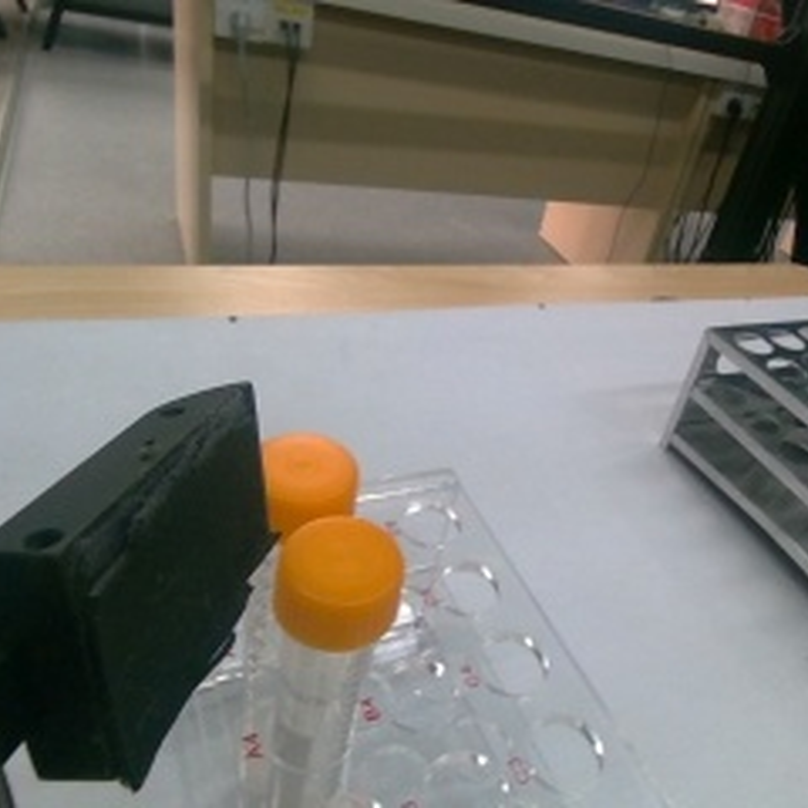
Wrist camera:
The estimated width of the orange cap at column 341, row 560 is 20 millimetres.
